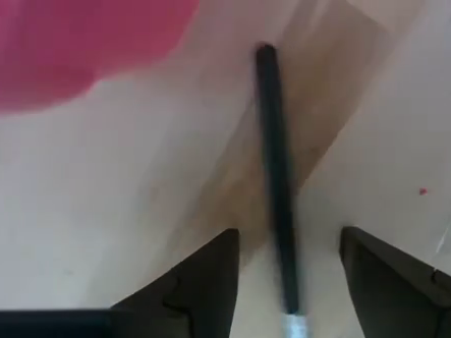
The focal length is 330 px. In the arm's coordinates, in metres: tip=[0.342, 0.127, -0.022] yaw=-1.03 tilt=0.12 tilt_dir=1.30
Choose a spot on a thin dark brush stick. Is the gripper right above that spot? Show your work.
Thin dark brush stick: at (276, 174)
Going straight down, the gripper lands at: (297, 244)
Gap right in the picture: about -0.007 m
Gap up in the picture: about 0.025 m
Picture right, in the arm's axes = (cos(yaw), sin(yaw)) = (cos(-1.03), sin(-1.03)) = (0.515, -0.857)
Picture up, in the arm's axes = (-sin(yaw), cos(yaw)) = (0.857, 0.515)
Move = gap right * picture right + gap up * picture up = -0.007 * (0.515, -0.857) + 0.025 * (0.857, 0.515) = (0.018, 0.019) m
Target = tip + move = (0.342, 0.127) + (0.018, 0.019) = (0.360, 0.146) m
Distance to move = sqrt(0.018^2 + 0.019^2) = 0.026 m
Lined up (within 0.02 m)? 0.026 >= 0.02, so no
